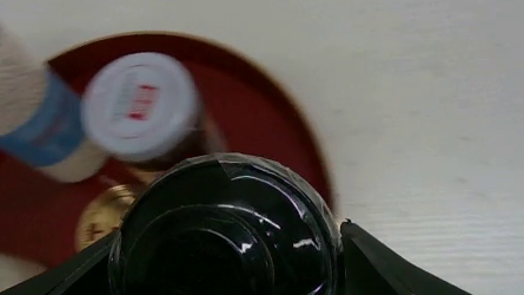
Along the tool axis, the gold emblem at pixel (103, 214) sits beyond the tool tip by 0.114 metres.
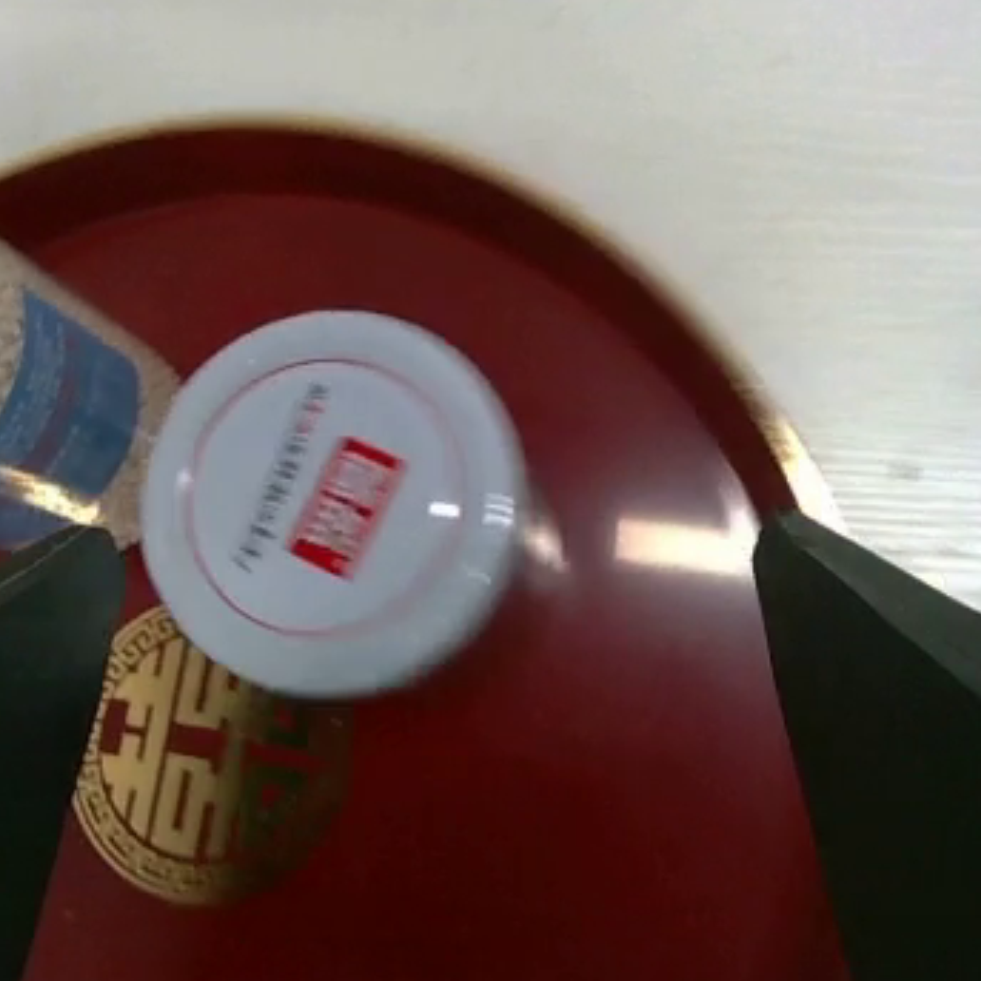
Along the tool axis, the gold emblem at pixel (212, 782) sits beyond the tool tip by 0.019 metres.
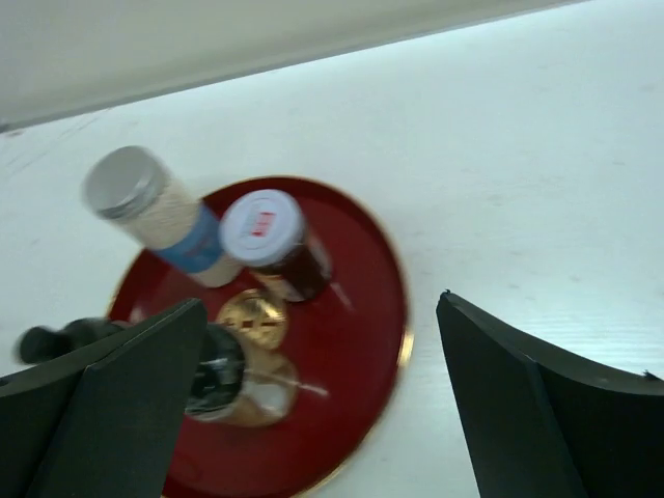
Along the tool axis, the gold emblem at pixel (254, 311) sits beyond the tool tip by 0.124 metres.
